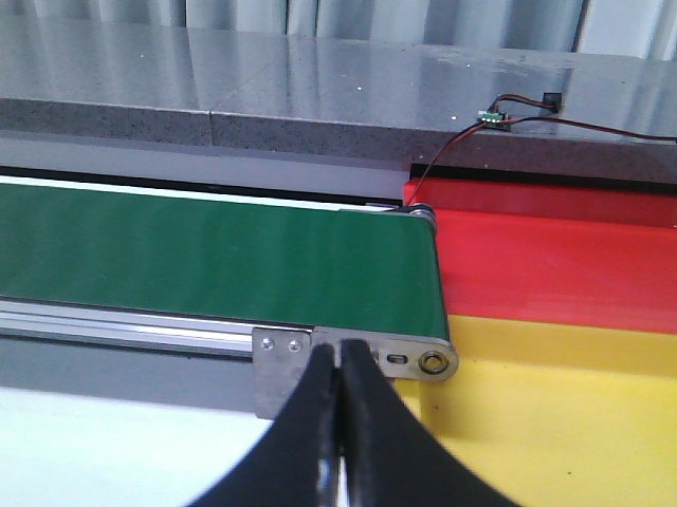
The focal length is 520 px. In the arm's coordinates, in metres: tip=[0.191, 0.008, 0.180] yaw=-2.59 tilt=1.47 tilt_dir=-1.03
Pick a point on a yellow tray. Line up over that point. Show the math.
Yellow tray: pixel (549, 401)
Spot straight below the gripper: below the picture
Offset right in the picture: about 0.139 m
Offset up in the picture: about 0.168 m
Picture right, in the arm's axes = (cos(yaw), sin(yaw)) = (cos(-2.59), sin(-2.59)) = (-0.852, -0.524)
Picture up, in the arm's axes = (-sin(yaw), cos(yaw)) = (0.524, -0.852)
Move = offset right * picture right + offset up * picture up = 0.139 * (-0.852, -0.524) + 0.168 * (0.524, -0.852) = (-0.030, -0.216) m
Goal = tip + move = (0.191, 0.008) + (-0.030, -0.216) = (0.161, -0.208) m
Distance to move = sqrt((-0.030)^2 + (-0.216)^2) = 0.218 m
Lined up before the move (within 0.02 m)? 0.218 >= 0.02, so no
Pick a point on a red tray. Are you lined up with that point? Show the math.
Red tray: pixel (549, 260)
Spot straight below the gripper: below the picture
Offset right in the picture: about 0.205 m
Offset up in the picture: about 0.352 m
Picture right, in the arm's axes = (cos(yaw), sin(yaw)) = (cos(-2.59), sin(-2.59)) = (-0.852, -0.524)
Picture up, in the arm's axes = (-sin(yaw), cos(yaw)) = (0.524, -0.852)
Move = offset right * picture right + offset up * picture up = 0.205 * (-0.852, -0.524) + 0.352 * (0.524, -0.852) = (0.010, -0.407) m
Goal = tip + move = (0.191, 0.008) + (0.010, -0.407) = (0.201, -0.399) m
Distance to move = sqrt(0.010^2 + (-0.407)^2) = 0.407 m
Lined up (within 0.02 m)? 0.407 >= 0.02, so no
